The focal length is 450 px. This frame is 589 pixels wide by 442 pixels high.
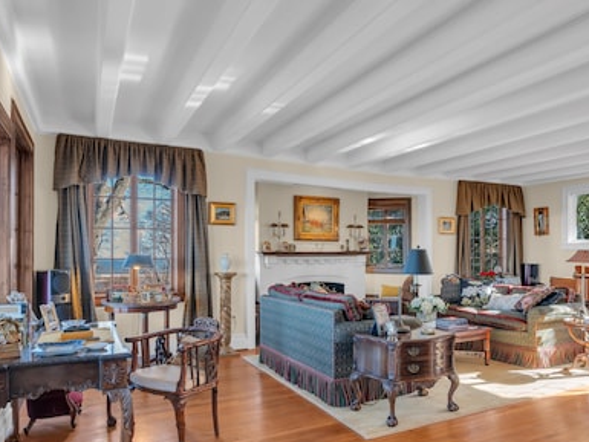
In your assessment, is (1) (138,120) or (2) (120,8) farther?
(1) (138,120)

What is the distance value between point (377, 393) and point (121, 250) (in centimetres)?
368

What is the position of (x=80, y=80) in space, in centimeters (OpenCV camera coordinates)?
(-187, -122, 420)

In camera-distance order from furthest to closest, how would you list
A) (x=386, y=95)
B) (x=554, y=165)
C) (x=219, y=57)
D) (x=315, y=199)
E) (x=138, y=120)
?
(x=315, y=199), (x=554, y=165), (x=138, y=120), (x=386, y=95), (x=219, y=57)

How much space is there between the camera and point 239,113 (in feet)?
15.8

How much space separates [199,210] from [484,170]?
4693mm

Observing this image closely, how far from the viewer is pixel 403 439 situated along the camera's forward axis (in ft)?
9.74

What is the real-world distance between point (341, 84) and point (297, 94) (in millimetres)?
405

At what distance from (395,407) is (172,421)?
5.78ft

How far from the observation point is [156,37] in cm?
333

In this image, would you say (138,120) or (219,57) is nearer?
(219,57)

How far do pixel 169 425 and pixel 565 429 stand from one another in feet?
9.63

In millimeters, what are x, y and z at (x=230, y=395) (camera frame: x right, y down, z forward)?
(-571, 1579, 4010)

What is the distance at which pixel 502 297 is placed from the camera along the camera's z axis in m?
5.64

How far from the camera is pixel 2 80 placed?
10.6ft

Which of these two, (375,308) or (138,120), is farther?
(138,120)

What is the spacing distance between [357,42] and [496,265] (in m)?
6.81

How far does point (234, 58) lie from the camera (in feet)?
11.0

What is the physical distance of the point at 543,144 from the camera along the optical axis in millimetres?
5532

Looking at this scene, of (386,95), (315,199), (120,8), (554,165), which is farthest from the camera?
(315,199)

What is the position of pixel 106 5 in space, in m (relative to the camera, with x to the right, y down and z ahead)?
(-1.02, -1.17, 2.65)

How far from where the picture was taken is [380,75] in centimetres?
363

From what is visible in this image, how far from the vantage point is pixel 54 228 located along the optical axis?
5309 millimetres
